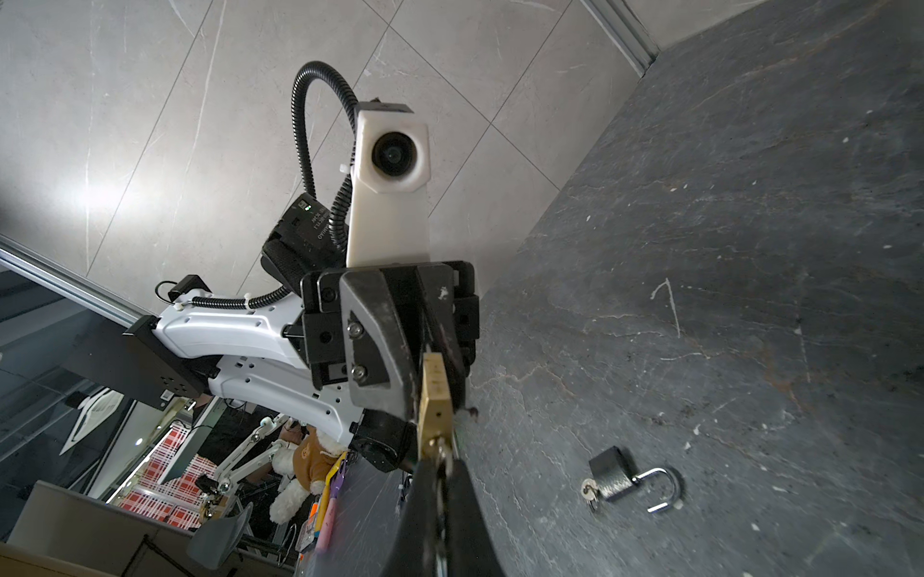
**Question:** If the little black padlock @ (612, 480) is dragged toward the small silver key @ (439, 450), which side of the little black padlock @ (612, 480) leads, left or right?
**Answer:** left

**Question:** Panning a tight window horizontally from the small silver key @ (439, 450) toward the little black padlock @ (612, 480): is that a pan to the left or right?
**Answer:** right

